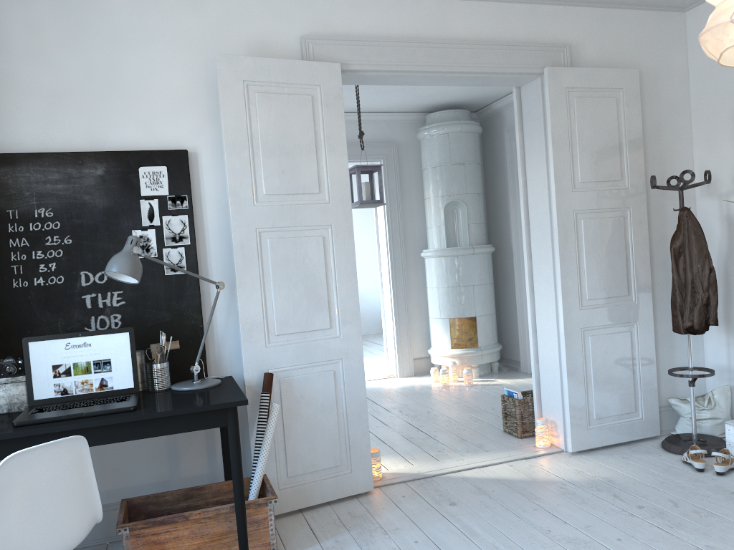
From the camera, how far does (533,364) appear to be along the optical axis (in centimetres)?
419

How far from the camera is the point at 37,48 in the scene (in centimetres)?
303

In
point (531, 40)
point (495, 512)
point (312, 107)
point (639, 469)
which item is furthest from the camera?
point (531, 40)

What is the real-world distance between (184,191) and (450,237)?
3789 millimetres

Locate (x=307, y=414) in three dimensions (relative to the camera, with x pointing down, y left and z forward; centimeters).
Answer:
(67, 31, 332)

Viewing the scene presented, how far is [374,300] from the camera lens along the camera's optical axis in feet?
35.9

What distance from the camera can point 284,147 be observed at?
10.7 ft

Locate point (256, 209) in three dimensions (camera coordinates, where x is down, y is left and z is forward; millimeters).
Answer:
(-389, 554, 3197)

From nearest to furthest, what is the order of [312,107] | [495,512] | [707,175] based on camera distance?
1. [495,512]
2. [312,107]
3. [707,175]

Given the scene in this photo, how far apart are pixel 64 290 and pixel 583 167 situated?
2.97 meters

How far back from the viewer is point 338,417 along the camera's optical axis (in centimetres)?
341

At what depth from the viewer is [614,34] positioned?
4.02m

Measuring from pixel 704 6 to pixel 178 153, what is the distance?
339 cm

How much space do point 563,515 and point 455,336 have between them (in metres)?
3.47

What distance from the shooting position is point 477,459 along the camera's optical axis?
390cm

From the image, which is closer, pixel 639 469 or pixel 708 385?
pixel 639 469

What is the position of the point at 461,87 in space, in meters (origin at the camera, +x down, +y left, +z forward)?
(-1.85, -0.88, 5.90)

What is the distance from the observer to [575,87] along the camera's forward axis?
384cm

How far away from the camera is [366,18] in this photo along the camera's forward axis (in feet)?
11.5

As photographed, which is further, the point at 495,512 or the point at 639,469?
the point at 639,469

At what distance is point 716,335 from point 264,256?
3001 mm

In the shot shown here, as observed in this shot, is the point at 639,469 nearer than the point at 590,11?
Yes

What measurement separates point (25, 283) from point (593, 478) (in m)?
3.07
